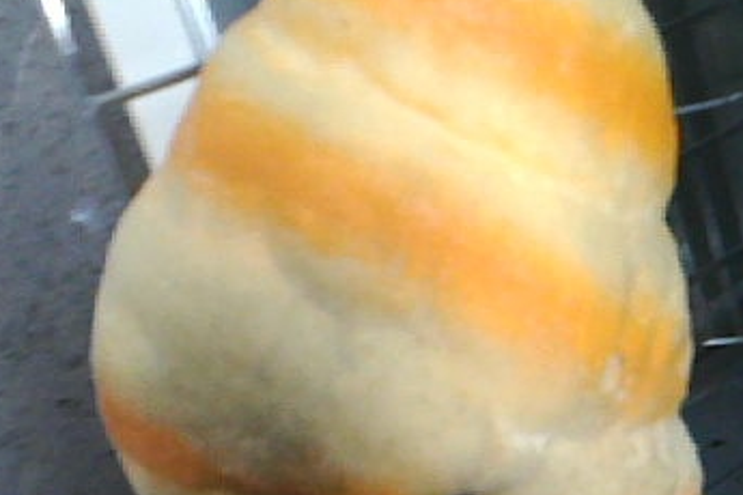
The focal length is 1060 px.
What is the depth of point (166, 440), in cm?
11.0
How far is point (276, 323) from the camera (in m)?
0.105
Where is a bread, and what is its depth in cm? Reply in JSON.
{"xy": [421, 184], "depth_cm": 10.4}
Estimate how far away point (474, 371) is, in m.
0.104
